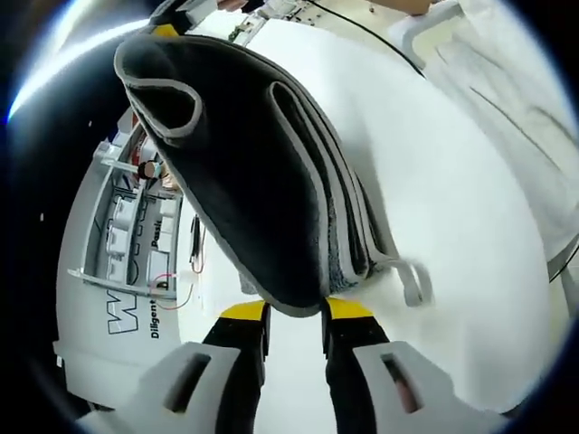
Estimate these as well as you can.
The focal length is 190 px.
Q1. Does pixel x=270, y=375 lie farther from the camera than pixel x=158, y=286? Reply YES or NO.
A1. NO

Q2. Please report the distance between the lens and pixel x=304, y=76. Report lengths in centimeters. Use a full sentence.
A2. The camera is separated from pixel x=304, y=76 by 25.3 cm.

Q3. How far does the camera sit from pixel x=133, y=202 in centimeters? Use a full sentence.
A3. Measured from the camera, pixel x=133, y=202 is 172.1 cm away.

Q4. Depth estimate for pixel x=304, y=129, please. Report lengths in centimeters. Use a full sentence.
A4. Measured from the camera, pixel x=304, y=129 is 11.0 cm away.

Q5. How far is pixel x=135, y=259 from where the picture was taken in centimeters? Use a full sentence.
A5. In camera coordinates, pixel x=135, y=259 has a depth of 189.4 cm.

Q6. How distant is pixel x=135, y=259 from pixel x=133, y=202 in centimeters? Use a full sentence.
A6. A straight line from pixel x=133, y=202 to pixel x=135, y=259 would be 78.7 cm long.

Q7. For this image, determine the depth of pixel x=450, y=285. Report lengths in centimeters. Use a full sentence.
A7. The distance between the lens and pixel x=450, y=285 is 7.9 cm.

